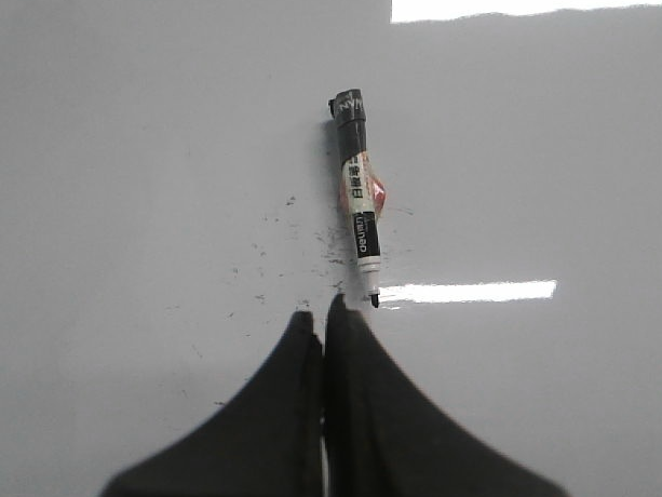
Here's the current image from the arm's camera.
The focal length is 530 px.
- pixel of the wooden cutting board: No wooden cutting board in this image
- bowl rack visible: No
- board position in the image: x=113, y=155
